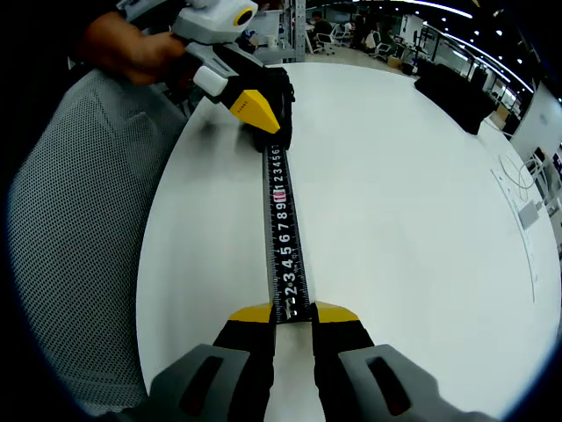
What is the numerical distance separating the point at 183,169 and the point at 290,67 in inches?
15.99

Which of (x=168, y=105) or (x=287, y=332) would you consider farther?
(x=168, y=105)

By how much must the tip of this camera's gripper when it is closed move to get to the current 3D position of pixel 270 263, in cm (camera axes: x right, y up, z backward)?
(-1.7, 2.7, -0.7)

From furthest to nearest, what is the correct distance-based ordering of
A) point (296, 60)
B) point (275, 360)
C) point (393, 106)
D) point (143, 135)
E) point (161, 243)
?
point (296, 60) → point (393, 106) → point (143, 135) → point (161, 243) → point (275, 360)

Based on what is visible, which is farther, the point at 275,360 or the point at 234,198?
the point at 234,198

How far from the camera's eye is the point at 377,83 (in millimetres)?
335

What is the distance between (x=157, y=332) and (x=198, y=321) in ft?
0.159

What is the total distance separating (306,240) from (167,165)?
20.6 cm

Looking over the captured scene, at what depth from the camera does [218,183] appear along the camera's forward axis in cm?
18.4

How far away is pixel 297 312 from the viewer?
0.110 metres

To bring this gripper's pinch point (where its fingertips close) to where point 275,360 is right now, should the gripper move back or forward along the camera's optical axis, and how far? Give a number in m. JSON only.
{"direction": "back", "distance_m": 0.020}

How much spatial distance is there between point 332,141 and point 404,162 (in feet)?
0.314

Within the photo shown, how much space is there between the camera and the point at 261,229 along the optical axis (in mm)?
157

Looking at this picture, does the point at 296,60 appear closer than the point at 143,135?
No

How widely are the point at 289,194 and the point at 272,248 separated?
0.050m

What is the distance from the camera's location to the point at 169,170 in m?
0.203

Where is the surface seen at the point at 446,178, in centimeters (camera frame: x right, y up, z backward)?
(21.5, 5.0, -18.2)

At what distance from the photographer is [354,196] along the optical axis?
170 mm

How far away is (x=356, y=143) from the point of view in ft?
0.684

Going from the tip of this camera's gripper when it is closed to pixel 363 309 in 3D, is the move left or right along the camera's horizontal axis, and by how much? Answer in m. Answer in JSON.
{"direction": "right", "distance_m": 0.053}

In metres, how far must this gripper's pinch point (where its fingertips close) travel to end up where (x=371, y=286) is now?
0.061

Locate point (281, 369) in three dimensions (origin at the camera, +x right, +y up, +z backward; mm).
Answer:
(-5, -111, -101)

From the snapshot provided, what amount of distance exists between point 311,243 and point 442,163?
0.761 ft

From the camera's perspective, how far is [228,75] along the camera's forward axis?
0.129 meters

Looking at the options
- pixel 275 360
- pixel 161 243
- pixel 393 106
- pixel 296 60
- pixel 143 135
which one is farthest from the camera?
pixel 296 60

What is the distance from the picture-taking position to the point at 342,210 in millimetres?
163

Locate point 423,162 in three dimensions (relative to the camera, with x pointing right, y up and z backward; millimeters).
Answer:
(182, 72, -195)
